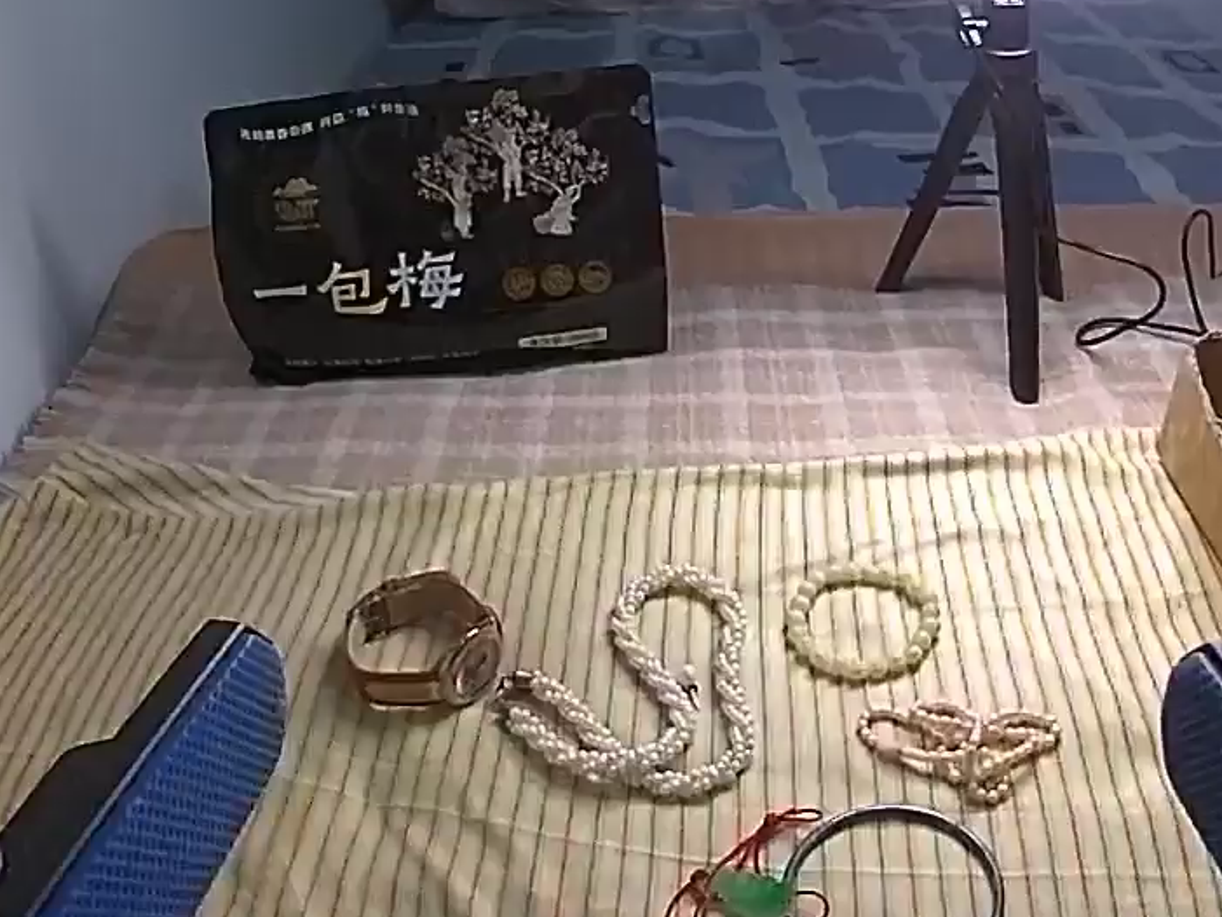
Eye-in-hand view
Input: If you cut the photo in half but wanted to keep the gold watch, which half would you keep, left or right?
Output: Left
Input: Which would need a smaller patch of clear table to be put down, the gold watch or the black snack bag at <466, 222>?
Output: The gold watch
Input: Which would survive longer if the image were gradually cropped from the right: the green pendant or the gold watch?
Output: The gold watch
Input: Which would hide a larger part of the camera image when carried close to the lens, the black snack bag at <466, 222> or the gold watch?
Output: The black snack bag
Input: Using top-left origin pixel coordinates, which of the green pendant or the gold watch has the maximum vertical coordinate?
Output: The green pendant
